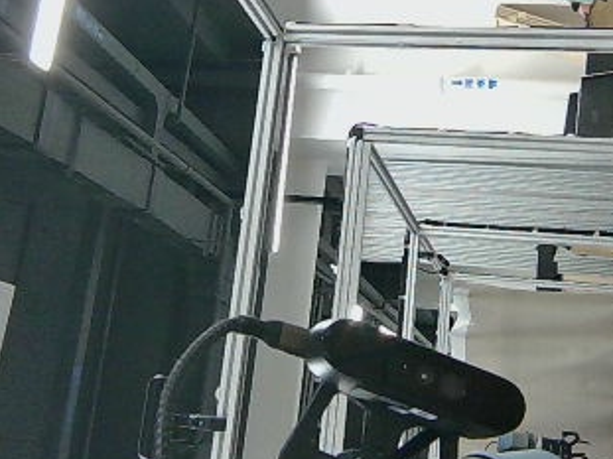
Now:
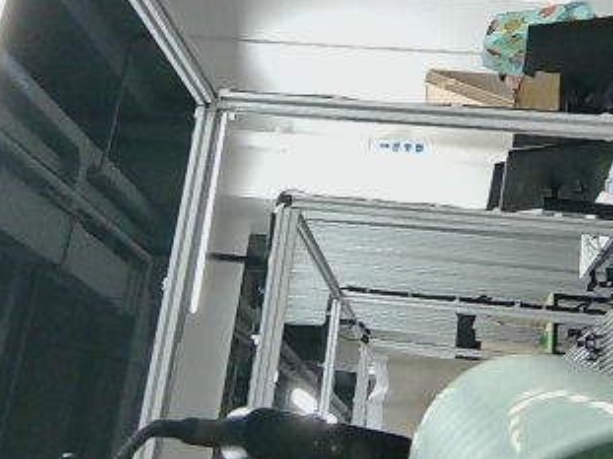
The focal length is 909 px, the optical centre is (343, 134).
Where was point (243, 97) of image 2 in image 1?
[309, 29]
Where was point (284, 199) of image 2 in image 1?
[356, 133]
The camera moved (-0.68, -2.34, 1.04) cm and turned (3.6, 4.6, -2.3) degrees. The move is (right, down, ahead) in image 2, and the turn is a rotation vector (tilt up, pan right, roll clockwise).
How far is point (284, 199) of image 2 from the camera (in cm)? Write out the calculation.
Same point in image 1: (356, 133)
Lens distortion: small
Without the rotation = (356, 133) rotated by (-3.6, -4.6, 2.3) degrees = (282, 189)
Parallax in y = 189 - 199 = -10 px
Pixels from centre = 189 - 134 = 55 px
Depth = (focal length * move down - pixels from centre * move ahead) / parallax = (909 * (-2.34) - 55 * 1.04) / (-10) = (-2127.06 - 57.2) / (-10) = -2184.26 / (-10) = 218.4 cm
